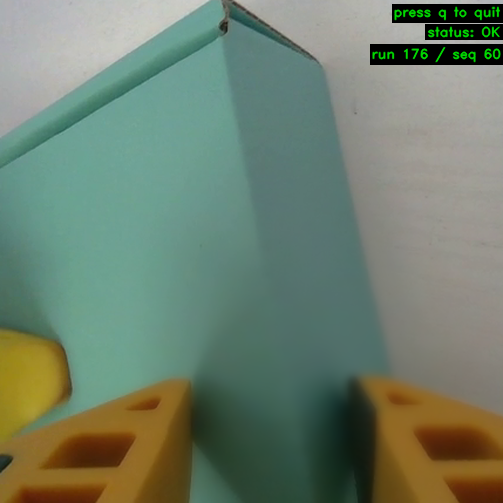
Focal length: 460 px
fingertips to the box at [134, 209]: 50 mm
